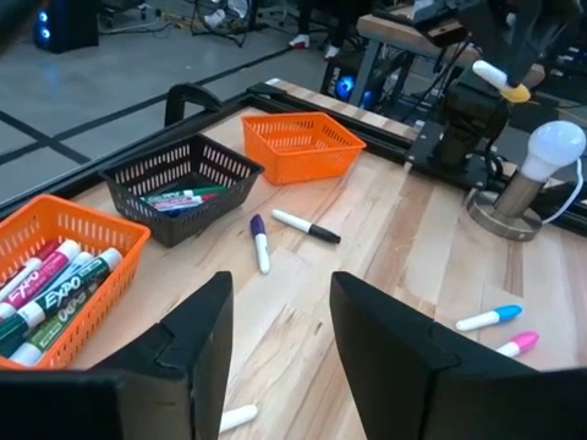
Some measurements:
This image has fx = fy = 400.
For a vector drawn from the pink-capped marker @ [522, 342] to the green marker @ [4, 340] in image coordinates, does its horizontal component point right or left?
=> left
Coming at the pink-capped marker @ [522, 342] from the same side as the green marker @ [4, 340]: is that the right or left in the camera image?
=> left
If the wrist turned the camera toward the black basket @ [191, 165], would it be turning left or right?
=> left
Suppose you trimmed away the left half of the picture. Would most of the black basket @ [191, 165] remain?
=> no
